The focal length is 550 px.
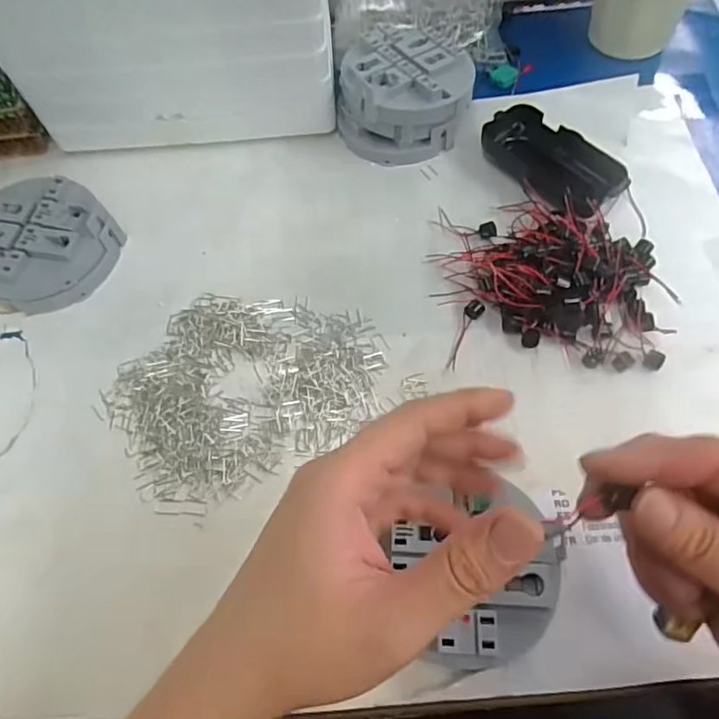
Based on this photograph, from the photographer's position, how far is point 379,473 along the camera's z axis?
8.13 inches

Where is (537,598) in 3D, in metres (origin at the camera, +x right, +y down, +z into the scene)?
(0.094, 0.126, 0.293)

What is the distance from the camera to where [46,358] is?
0.391 m

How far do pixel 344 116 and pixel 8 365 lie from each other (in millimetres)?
320

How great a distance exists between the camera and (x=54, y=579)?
31.9 cm

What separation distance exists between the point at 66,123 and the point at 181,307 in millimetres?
190

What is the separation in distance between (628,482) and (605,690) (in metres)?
0.142

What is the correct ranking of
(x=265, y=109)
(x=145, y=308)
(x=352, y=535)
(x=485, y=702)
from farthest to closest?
(x=265, y=109) > (x=145, y=308) > (x=485, y=702) > (x=352, y=535)

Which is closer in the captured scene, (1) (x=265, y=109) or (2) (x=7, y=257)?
(2) (x=7, y=257)

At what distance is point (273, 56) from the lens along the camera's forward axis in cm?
48.1

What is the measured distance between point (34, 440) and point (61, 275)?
11.6 centimetres

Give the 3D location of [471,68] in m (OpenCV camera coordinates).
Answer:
(0.088, -0.228, 0.435)

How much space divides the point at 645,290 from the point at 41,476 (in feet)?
1.367

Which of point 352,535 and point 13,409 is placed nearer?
point 352,535

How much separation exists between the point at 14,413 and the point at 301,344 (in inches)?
7.91

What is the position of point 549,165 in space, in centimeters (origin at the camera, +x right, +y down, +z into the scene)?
(15.0, -15.3, 43.8)

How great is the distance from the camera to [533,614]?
29.2cm

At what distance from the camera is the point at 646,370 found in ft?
1.187

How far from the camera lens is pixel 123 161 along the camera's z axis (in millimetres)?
480

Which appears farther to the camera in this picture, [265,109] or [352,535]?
[265,109]

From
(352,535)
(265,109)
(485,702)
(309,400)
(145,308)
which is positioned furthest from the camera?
(265,109)

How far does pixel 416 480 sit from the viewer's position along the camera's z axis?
25.5 cm

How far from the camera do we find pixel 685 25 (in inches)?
20.50
